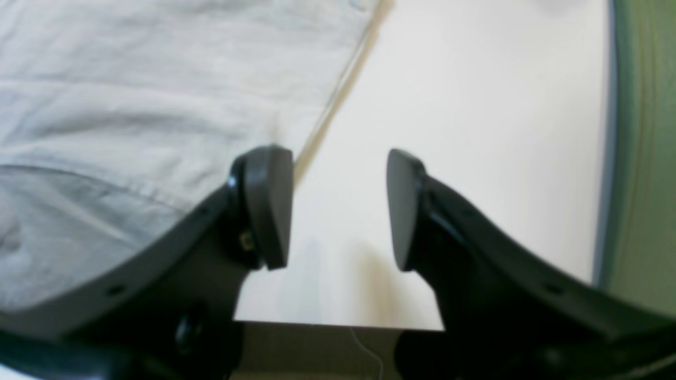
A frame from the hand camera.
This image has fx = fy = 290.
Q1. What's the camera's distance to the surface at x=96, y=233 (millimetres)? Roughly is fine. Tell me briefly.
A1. 174 mm, roughly.

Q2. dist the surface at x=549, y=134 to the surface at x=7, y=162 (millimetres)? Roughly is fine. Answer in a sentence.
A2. That's roughly 343 mm.

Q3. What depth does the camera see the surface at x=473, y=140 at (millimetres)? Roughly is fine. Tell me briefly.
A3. 193 mm, roughly.

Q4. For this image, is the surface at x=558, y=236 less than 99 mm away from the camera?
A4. No

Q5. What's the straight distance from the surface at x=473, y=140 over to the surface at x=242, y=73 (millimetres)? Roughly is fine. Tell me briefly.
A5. ~156 mm

